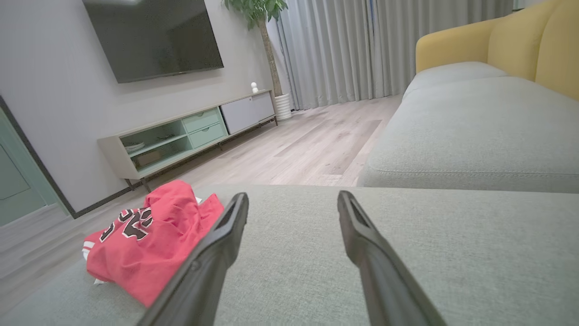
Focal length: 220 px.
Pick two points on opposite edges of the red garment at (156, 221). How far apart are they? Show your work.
True size ≈ 18.9 cm
Edges: (110, 281), (186, 184)
Apparent size = √((186 - 110)² + (281 - 184)²) = 123 px
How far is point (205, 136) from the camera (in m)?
2.18
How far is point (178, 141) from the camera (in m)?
2.09
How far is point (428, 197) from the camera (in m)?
0.32
